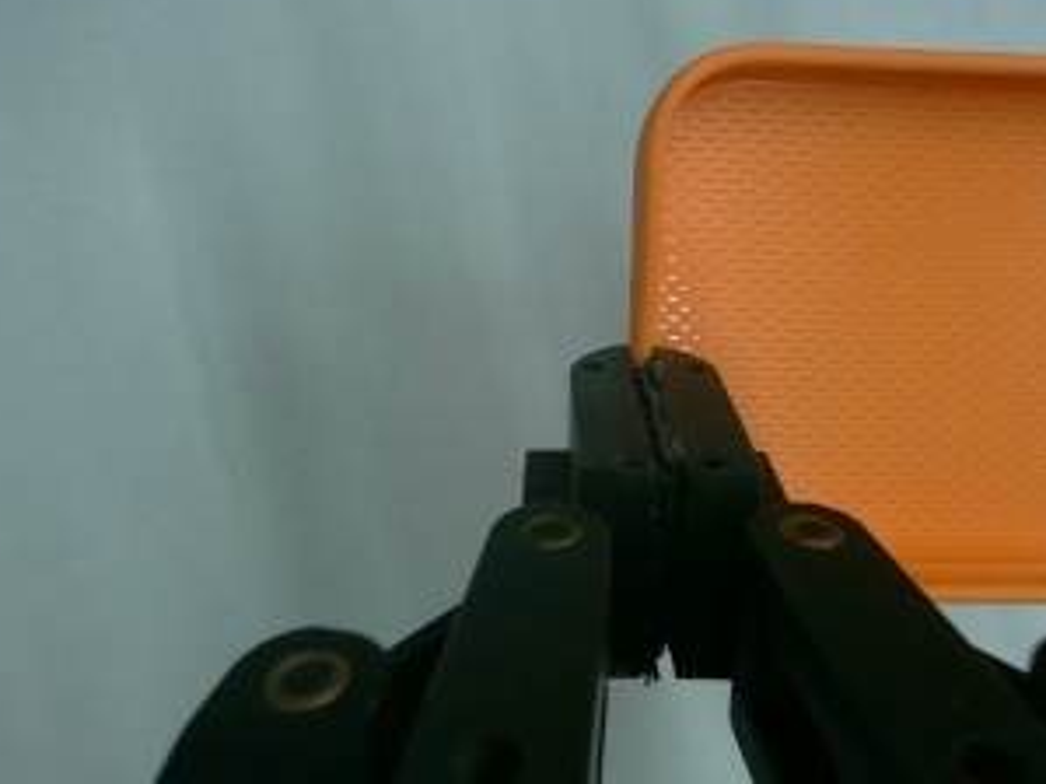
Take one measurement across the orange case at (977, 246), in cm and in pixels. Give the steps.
True size ≈ 6.4 cm
Endpoints: (970, 597), (981, 58)
Size in pixels = √((981 - 970)² + (597 - 58)²) = 539 px
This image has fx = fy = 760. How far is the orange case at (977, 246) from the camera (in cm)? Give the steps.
Distance = focal length · true size / size in pixels = 760 · 6.4 / 539 = 9.0 cm
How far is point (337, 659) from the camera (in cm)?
5.5
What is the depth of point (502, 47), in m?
0.213
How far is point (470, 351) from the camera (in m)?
0.190
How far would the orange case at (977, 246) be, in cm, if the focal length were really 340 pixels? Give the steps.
Distance = focal length · true size / size in pixels = 340 · 6.4 / 539 = 4.0 cm
